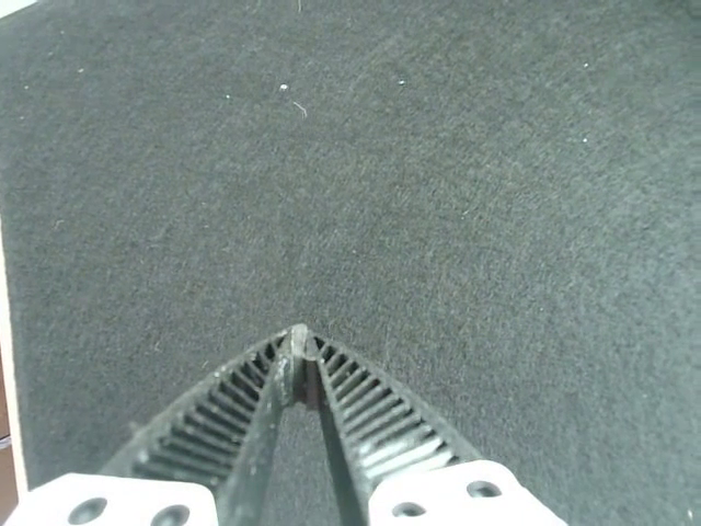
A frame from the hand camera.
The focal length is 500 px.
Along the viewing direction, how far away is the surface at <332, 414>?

9.7 centimetres

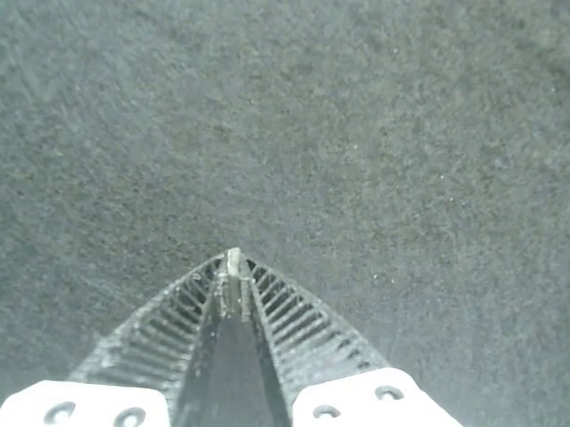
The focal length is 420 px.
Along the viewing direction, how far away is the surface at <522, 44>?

13.4 centimetres

